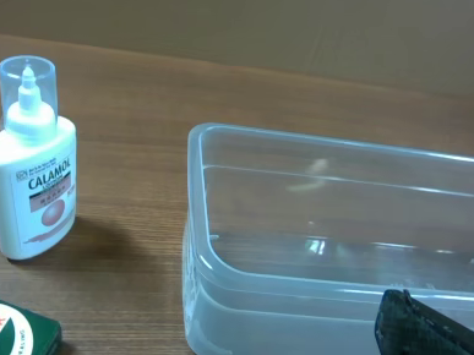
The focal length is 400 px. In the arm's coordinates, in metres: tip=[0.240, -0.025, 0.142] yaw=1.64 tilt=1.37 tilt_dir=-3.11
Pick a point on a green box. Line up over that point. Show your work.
Green box: at (22, 347)
Spot straight below the gripper: below the picture
Offset right in the picture: about -0.065 m
Offset up in the picture: about 0.053 m
Picture right, in the arm's axes = (cos(yaw), sin(yaw)) = (cos(1.64), sin(1.64)) = (-0.069, 0.998)
Picture up, in the arm's axes = (-sin(yaw), cos(yaw)) = (-0.998, -0.069)
Move = offset right * picture right + offset up * picture up = -0.065 * (-0.069, 0.998) + 0.053 * (-0.998, -0.069) = (-0.048, -0.069) m
New position = tip + move = (0.240, -0.025) + (-0.048, -0.069) = (0.192, -0.094) m
Distance to move = sqrt((-0.048)^2 + (-0.069)^2) = 0.084 m
Lined up before moving (within 0.02 m)? 0.084 >= 0.02, so no
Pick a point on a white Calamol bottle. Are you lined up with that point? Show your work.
White Calamol bottle: at (32, 175)
Spot straight below the gripper: below the picture
Offset right in the picture: about -0.079 m
Offset up in the picture: about 0.130 m
Picture right, in the arm's axes = (cos(yaw), sin(yaw)) = (cos(1.64), sin(1.64)) = (-0.069, 0.998)
Picture up, in the arm's axes = (-sin(yaw), cos(yaw)) = (-0.998, -0.069)
Move = offset right * picture right + offset up * picture up = -0.079 * (-0.069, 0.998) + 0.130 * (-0.998, -0.069) = (-0.124, -0.088) m
New position = tip + move = (0.240, -0.025) + (-0.124, -0.088) = (0.116, -0.113) m
Distance to move = sqrt((-0.124)^2 + (-0.088)^2) = 0.152 m
Lined up (within 0.02 m)? 0.152 >= 0.02, so no
